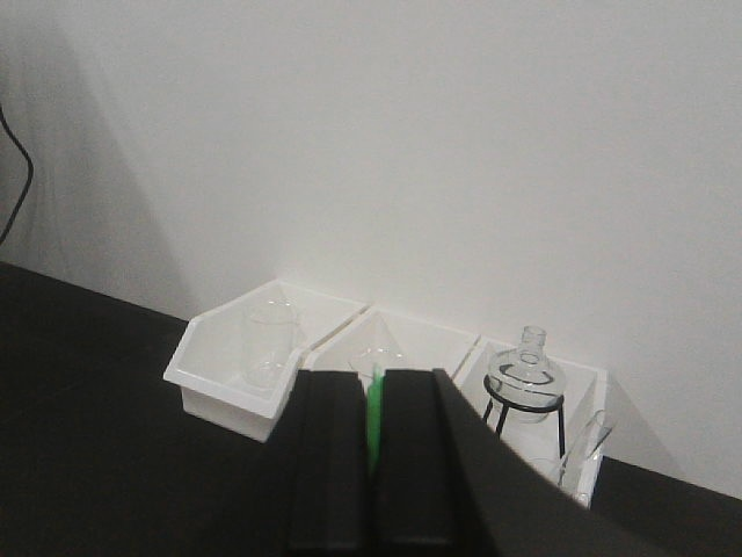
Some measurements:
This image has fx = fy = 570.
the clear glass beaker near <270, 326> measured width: 7.1 cm
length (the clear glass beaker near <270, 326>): 12.6 cm
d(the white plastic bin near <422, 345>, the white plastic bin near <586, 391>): 21.2 cm
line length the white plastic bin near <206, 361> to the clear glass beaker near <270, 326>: 11.1 cm
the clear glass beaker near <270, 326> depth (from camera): 79.9 cm
